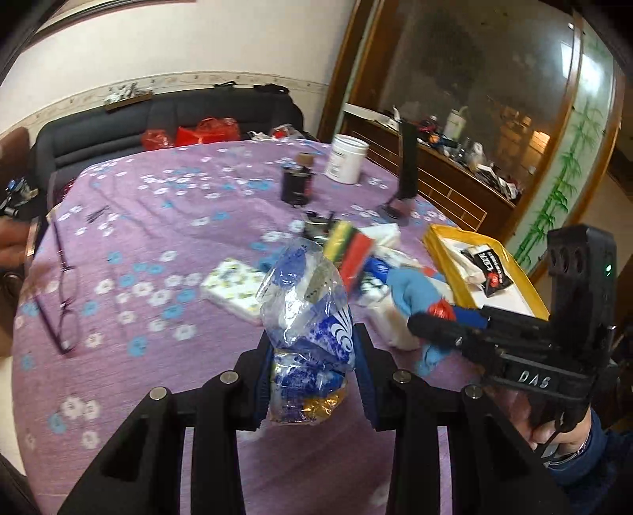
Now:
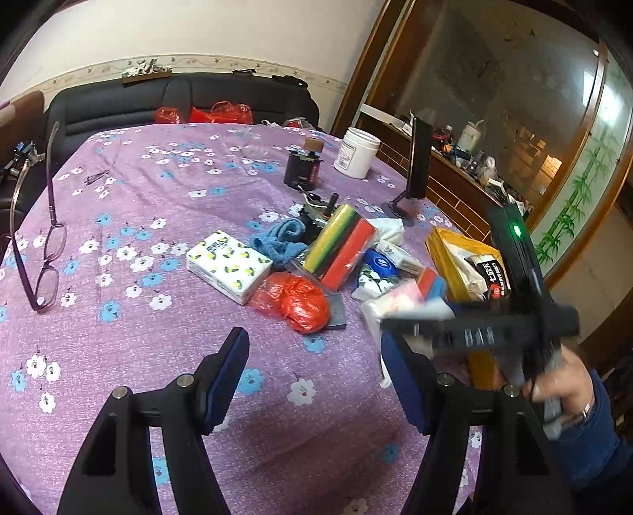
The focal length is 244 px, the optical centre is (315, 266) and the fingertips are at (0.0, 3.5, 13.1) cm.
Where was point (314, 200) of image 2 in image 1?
[313, 217]
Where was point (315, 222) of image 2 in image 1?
[317, 240]
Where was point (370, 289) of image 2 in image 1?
[373, 295]
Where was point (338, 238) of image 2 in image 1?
[340, 254]
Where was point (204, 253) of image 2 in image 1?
[219, 282]
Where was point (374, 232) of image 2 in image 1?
[372, 242]
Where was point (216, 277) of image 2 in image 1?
[233, 303]
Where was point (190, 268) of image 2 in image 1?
[206, 297]
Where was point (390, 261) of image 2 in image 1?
[389, 266]
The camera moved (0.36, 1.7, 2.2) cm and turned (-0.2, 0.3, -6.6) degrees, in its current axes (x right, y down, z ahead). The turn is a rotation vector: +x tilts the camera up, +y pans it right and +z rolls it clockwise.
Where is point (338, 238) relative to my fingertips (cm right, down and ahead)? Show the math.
Match in image 1: (340, 254)
Lens distortion: small
Without the rotation = (340, 254) rotated by (0.2, -0.3, 6.6) degrees = (340, 256)
Parallax in y = 256 − 238 = 18 px
Pixels from centre = 256 − 266 = -10 px
Depth = (focal length × move down − pixels from centre × move ahead) / parallax = (244 × 1.7 − (-10) × 2.2) / 18 = (414.8 − (-22)) / 18 = 436.8 / 18 = 24.3 cm
Right of the camera = (x − centre x) × depth / focal length = (338 − 315) × 24.3 / 244 = 2.3 cm
Down from the camera = (y − centre y) × depth / focal length = (238 − 266) × 24.3 / 244 = -2.8 cm
From the fingertips = (right, down, depth) − fingertips = (2.3, -2.8, 24.3) − (0.0, 3.5, 13.1) = (2.3, -6.3, 11.2) cm
Would the fingertips close on that exact spot? no
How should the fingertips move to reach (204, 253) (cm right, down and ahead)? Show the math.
Match in image 1: (219, 282)
Lens distortion: too large to triangulate
Estimated depth ≈ 21.8 cm
Right of the camera ≈ -10.7 cm
Down from the camera ≈ -1.2 cm
From the fingertips = (right, down, depth) − fingertips = (-10.7, -1.2, 21.8) − (0.0, 3.5, 13.1) = (-10.7, -4.7, 8.7) cm
Would the fingertips close on that exact spot? no
